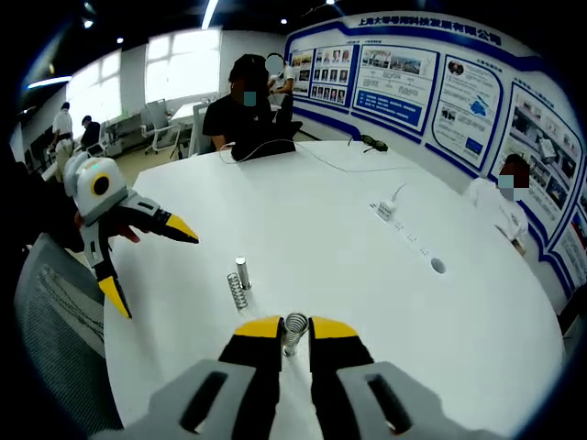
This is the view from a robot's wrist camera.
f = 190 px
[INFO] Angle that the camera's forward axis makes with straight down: 51°
